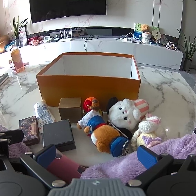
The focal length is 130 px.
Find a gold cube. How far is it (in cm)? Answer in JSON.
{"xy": [69, 109], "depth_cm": 34.0}
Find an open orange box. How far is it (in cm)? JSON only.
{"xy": [88, 88], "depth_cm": 34.2}
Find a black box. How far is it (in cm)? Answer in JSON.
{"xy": [58, 135], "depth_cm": 30.5}
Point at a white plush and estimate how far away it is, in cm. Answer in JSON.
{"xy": [125, 113], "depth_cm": 29.9}
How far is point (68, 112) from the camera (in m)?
0.347
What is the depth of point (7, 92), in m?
0.513
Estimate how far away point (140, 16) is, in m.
1.361
